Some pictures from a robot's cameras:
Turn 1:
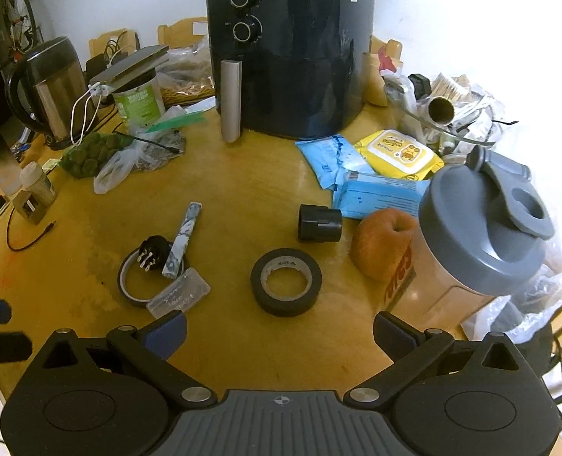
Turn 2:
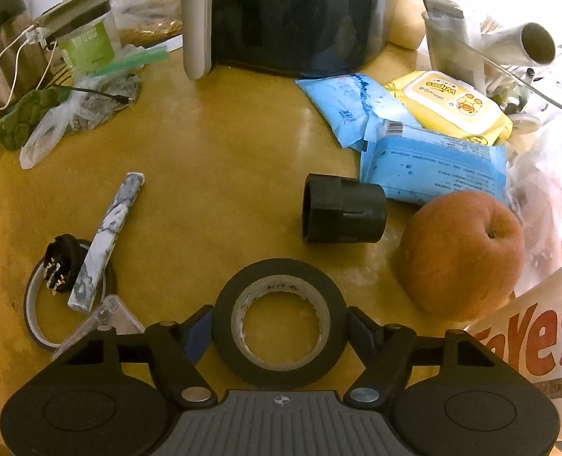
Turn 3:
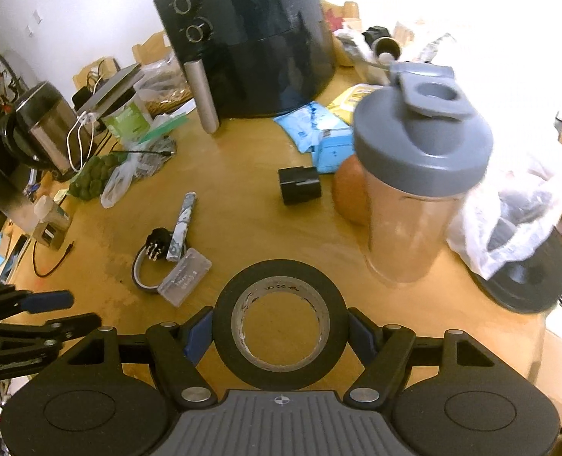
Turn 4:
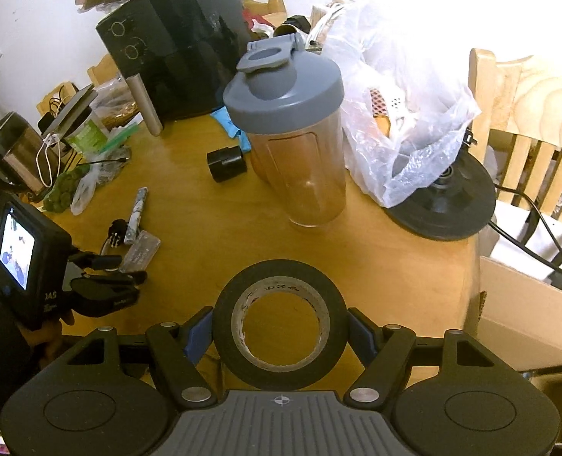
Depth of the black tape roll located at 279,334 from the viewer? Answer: 0.264 m
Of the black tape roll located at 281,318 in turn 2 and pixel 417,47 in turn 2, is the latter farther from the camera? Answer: Yes
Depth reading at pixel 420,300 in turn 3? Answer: 0.251 m
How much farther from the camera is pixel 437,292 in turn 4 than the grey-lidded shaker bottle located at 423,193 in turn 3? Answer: 0.105 m
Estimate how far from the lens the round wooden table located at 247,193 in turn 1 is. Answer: 0.391 m
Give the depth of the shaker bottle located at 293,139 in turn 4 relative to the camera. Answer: 0.200 m
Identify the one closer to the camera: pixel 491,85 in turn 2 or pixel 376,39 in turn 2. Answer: Pixel 491,85 in turn 2
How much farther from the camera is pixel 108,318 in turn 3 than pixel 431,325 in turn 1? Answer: 0.127 m
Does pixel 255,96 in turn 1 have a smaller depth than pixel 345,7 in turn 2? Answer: No
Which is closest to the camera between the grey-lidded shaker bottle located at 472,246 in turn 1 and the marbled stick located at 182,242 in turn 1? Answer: The grey-lidded shaker bottle
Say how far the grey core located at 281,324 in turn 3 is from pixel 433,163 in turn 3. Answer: 0.208 m
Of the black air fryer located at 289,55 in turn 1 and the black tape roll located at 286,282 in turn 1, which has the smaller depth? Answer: The black tape roll
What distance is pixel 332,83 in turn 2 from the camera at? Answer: 0.267 m
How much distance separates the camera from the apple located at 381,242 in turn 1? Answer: 0.266 m
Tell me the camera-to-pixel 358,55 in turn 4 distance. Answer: 0.284 m
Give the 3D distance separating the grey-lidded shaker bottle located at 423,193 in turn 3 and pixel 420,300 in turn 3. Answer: 0.155 m
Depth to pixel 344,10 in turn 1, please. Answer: 0.306 m
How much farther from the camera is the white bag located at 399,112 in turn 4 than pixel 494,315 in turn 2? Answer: 0.221 m
